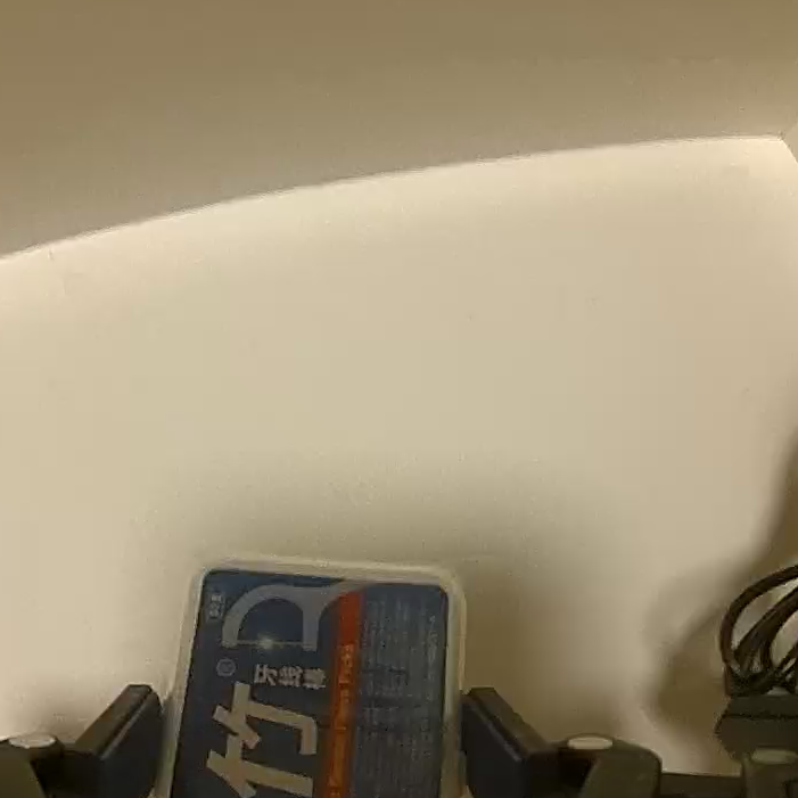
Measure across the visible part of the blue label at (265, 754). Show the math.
Real size ~ 4.8 cm
Edge pixels: (168, 750), (444, 763)
Apparent size = sqrt((444 - 168)**2 + (763 - 750)**2) = 276 px
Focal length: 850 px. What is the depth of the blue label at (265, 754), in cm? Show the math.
Depth = focal length * real size / apparent size = 850 * 4.8 / 276 = 14.8 cm
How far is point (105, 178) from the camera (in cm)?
20.2
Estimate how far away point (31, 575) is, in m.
0.197
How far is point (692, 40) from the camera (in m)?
0.198
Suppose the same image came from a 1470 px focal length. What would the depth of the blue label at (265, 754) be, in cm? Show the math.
Depth = focal length * real size / apparent size = 1470 * 4.8 / 276 = 25.6 cm
